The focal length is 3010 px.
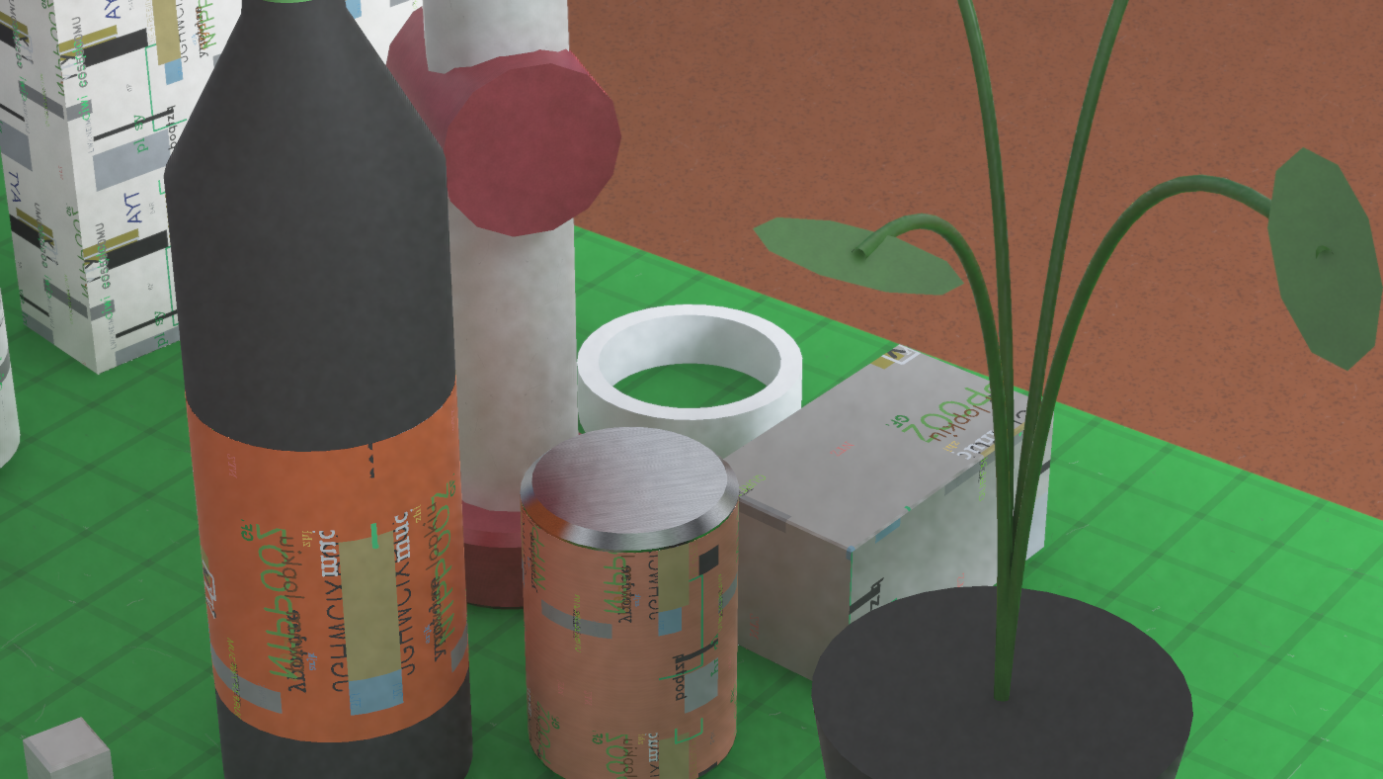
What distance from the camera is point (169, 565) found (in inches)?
45.86

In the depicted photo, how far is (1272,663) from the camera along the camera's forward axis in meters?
1.11

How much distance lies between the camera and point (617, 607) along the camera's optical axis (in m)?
1.00

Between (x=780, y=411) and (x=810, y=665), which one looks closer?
(x=810, y=665)

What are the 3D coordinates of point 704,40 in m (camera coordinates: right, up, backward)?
(0.014, 0.362, -3.125)

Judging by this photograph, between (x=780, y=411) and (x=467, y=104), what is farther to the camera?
(x=780, y=411)

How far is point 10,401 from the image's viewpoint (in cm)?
121.3

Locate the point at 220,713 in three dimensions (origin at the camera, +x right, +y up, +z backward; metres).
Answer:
(-0.161, -0.111, -1.033)

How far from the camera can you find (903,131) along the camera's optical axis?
2.94 metres

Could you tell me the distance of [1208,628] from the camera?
1131 mm

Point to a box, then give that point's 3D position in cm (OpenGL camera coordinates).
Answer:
(869, 503), at (6.4, -4.1, -108.4)

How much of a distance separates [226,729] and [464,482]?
151 millimetres

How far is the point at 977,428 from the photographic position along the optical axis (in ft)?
3.70

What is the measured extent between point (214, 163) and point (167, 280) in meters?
0.39

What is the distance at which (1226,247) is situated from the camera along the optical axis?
2.74m

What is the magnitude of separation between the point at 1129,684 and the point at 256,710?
293 millimetres

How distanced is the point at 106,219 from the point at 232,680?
31.1 cm

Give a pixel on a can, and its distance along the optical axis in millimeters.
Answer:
[630,605], 998 millimeters

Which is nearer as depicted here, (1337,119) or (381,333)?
(381,333)
